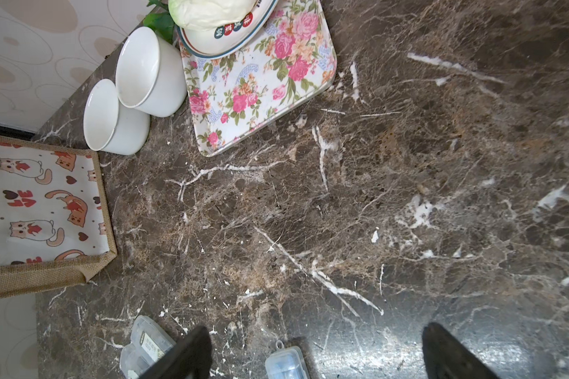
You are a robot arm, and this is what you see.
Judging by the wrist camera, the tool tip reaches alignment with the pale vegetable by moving up.
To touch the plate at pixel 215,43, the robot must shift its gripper 0.142 metres to the left, 0.130 metres up and 0.313 metres forward.
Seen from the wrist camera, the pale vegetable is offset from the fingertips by 0.153 metres to the left.
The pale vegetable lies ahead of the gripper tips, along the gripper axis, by 0.297 metres.
